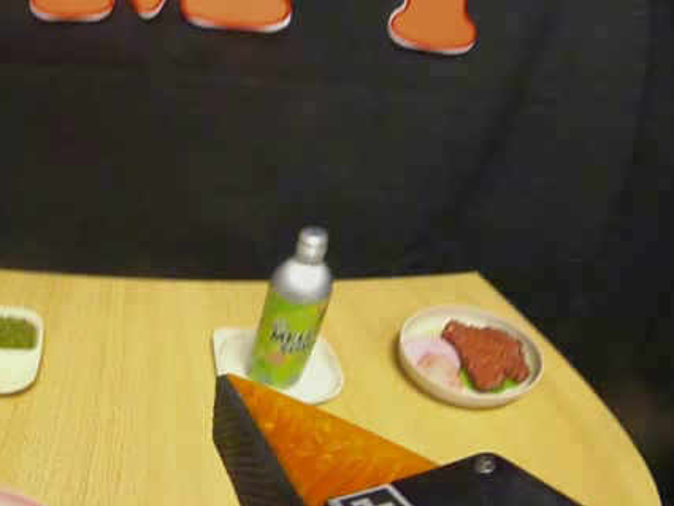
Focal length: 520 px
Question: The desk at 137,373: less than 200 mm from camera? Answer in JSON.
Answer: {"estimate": false}

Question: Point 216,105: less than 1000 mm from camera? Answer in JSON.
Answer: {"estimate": true}

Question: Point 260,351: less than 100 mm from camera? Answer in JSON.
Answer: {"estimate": false}

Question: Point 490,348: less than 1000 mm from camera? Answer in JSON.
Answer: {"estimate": true}

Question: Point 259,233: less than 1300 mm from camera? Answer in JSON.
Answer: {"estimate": true}

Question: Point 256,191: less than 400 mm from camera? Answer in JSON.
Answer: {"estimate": false}

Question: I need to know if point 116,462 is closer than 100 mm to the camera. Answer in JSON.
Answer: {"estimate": false}

